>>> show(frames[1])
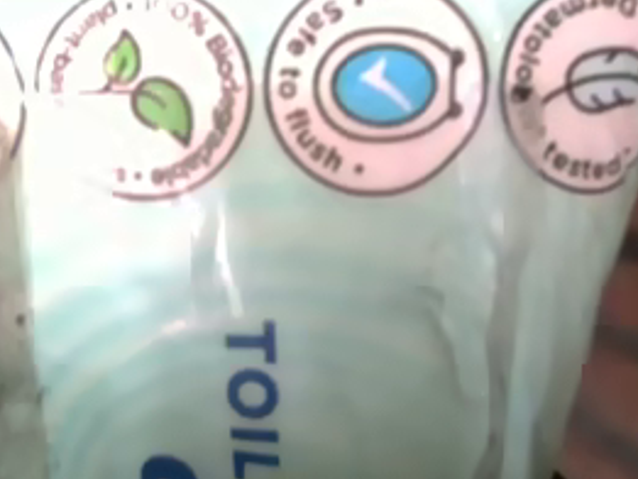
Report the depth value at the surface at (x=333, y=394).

7cm from the camera.

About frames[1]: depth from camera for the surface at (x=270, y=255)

The depth is 7cm.

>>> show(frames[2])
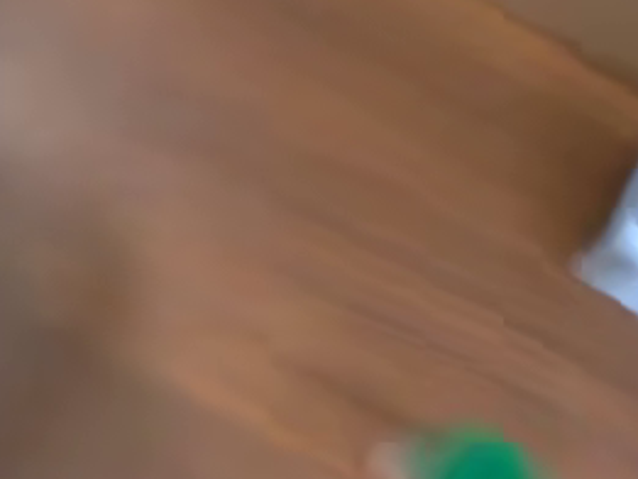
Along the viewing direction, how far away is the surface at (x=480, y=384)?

It's roughly 55cm from the lens.

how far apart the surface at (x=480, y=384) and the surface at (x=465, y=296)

Looks like 6cm.

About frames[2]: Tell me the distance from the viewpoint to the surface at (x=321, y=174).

56cm, roughly.

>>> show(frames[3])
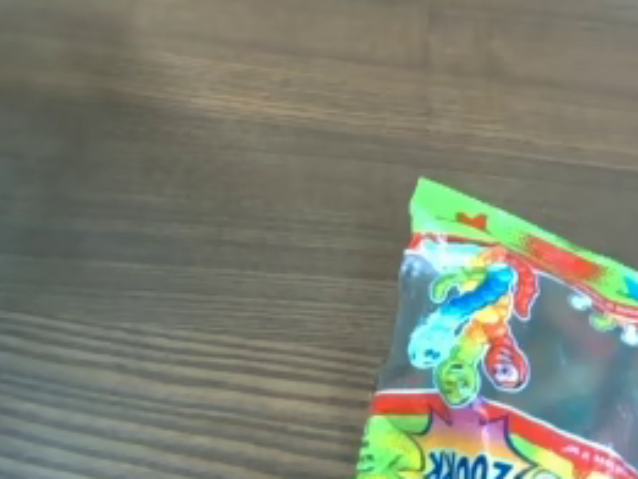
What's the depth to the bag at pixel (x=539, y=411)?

The bag at pixel (x=539, y=411) sits about 29cm away.

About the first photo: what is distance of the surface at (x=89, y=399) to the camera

The camera is 7cm from the surface at (x=89, y=399).

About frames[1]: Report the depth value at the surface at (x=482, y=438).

That's 7cm.

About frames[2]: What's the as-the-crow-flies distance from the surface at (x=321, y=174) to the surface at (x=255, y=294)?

It's about 10cm.

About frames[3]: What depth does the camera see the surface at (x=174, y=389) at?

About 31cm from the camera.

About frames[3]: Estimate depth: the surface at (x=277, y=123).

Roughly 39cm.

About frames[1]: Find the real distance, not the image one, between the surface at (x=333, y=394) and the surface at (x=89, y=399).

Roughly 2cm.

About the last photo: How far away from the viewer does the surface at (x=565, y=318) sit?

I'd estimate 32cm.

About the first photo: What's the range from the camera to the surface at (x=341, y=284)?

Roughly 7cm from the viewpoint.

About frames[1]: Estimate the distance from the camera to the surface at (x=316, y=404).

Maybe 7cm.

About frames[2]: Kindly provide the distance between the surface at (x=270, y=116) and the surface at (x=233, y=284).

13cm or so.

